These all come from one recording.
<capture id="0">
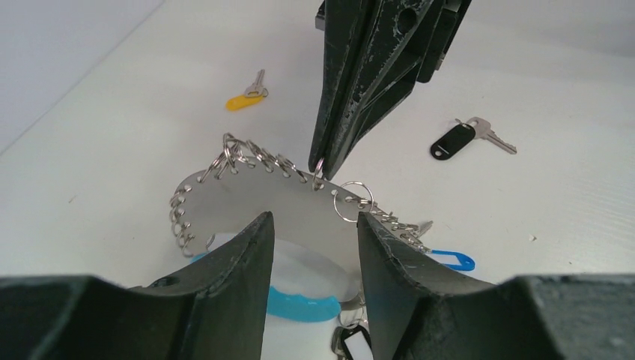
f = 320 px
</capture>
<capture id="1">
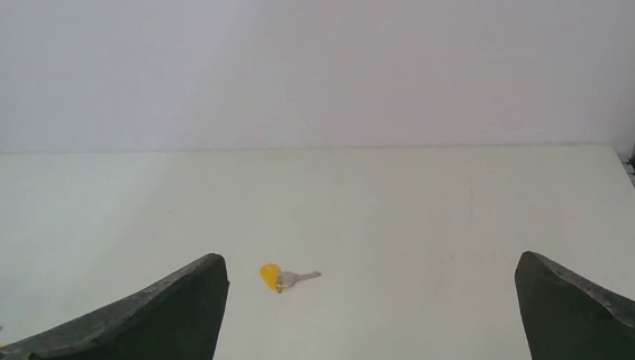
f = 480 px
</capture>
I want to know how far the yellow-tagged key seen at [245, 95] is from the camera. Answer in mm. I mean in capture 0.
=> About 396mm.
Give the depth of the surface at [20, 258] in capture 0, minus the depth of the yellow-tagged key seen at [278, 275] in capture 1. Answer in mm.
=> -233mm.
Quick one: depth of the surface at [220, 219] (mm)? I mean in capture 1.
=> About 686mm.
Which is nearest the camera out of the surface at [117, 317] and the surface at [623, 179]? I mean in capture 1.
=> The surface at [117, 317].
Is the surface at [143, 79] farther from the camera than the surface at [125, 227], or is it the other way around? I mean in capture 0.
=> The surface at [143, 79].
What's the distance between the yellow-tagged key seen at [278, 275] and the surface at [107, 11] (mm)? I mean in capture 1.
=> About 478mm.
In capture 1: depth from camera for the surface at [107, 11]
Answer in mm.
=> About 757mm.
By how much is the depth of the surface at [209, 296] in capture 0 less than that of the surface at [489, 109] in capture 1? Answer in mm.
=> 646mm.
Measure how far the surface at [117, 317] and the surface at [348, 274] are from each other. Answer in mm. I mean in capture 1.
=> About 472mm.
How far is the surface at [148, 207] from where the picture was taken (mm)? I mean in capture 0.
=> About 339mm.
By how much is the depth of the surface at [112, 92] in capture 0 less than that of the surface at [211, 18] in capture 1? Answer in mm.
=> 273mm.
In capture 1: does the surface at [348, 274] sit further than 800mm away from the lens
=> No.
